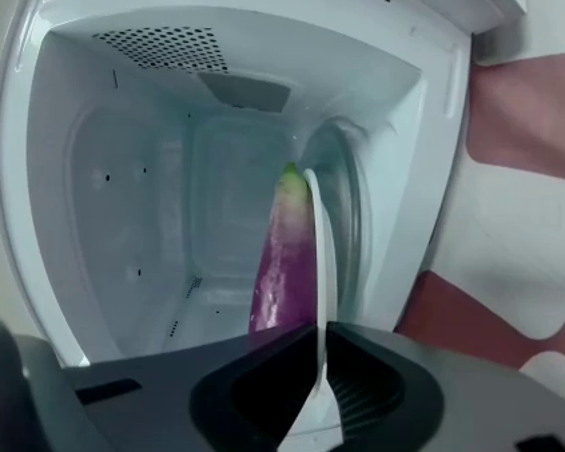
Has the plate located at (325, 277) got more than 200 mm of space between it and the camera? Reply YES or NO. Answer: NO
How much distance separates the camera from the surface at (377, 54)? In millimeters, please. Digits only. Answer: 63
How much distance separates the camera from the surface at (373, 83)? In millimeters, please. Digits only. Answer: 87
